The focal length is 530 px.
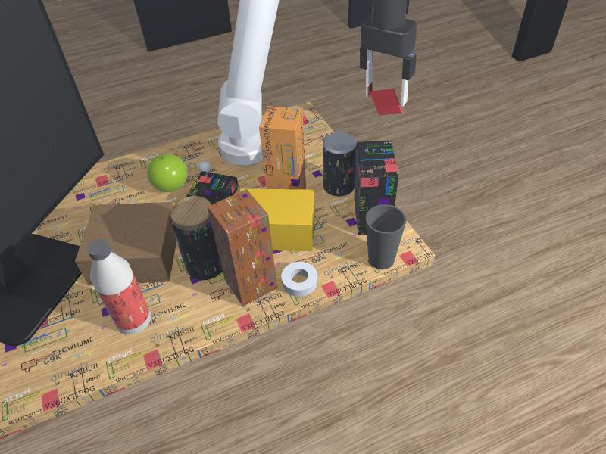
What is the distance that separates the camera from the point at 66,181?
3.317ft

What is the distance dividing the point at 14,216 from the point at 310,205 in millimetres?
514

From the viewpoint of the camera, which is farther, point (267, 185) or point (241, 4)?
point (267, 185)

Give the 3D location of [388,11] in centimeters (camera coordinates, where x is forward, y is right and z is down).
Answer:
(96.1, 15.4, -39.0)

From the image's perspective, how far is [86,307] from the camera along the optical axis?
36.94 inches

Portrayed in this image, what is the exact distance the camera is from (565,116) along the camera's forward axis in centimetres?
255.1

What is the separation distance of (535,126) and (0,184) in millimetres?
2323

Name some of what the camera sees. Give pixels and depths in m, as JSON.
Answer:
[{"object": "box", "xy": [244, 246], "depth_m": 0.826}, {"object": "tile", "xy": [385, 101], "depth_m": 1.143}]

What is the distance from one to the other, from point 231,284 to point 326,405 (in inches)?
33.23

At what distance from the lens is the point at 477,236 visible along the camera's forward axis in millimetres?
2059

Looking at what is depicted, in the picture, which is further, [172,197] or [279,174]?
[172,197]

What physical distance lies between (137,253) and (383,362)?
103.5 cm

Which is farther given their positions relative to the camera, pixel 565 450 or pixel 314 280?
pixel 565 450

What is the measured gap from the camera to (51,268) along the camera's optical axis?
38.97 inches

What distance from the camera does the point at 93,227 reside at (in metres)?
0.971

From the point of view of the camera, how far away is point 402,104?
111.2cm

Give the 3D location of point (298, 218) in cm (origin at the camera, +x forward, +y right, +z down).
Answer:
(96.2, -0.9, -1.6)

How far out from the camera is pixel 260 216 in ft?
2.646
